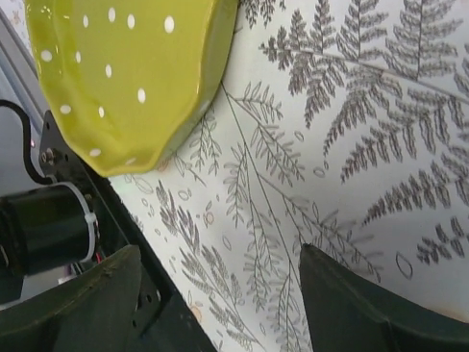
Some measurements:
How far does the camera sit from the lime plate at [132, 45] (centimeters)? Digits only.
Answer:
20.6
how far is the lime plate off the gripper centerline, left or right (centimeters)? Digits only. Count left as positive.
Answer:
4.9
